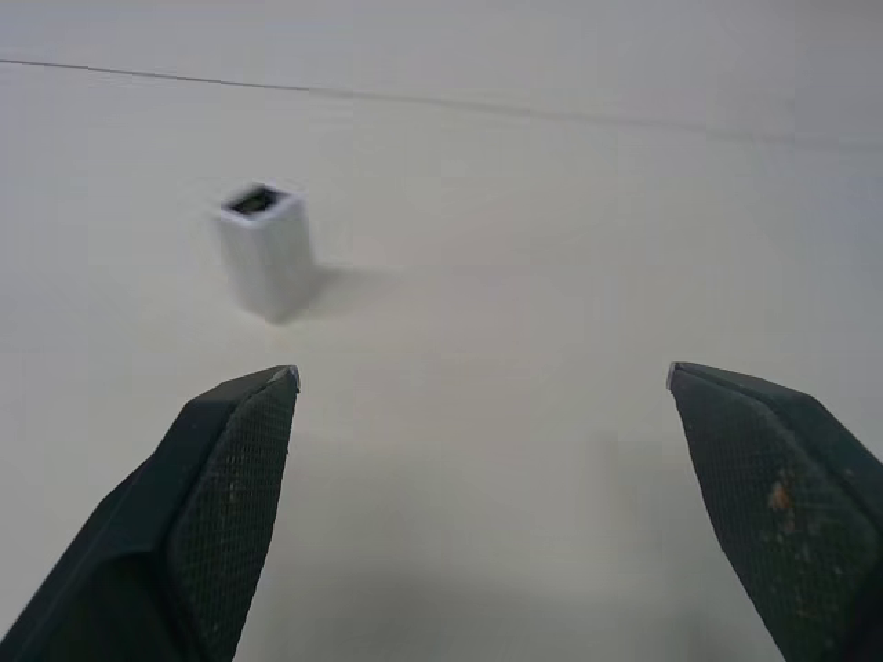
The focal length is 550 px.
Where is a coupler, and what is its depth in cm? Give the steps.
Location: (266, 247)
Edges: (250, 186), (288, 321)
Size in the image = √((288 - 250)² + (321 - 186)²) = 140 px
Physical size ≈ 3.7 cm
Depth = focal length × physical size / size in the image = 550 × 3.7 / 140 = 14.5 cm
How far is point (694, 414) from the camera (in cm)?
9.1
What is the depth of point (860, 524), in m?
0.057
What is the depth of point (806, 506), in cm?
6.4
